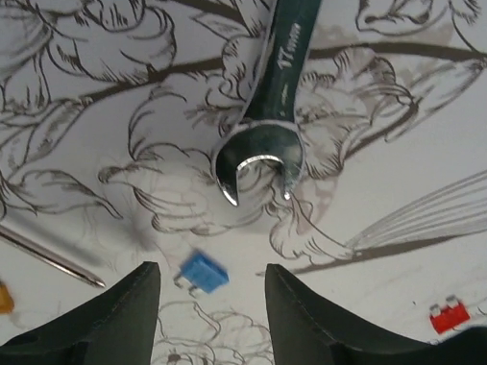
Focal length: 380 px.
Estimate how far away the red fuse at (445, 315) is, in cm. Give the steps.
Actual size ≈ 2.0 cm
Edges: (431, 323), (464, 305)
Size in the image = sqrt((464 - 431)^2 + (323 - 305)^2) = 38 px
Distance = focal length * actual size / size in the image = 380 * 2.0 / 38 = 20.0 cm
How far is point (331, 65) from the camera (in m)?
0.13
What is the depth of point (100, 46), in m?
0.12
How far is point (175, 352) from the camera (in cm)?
19.3
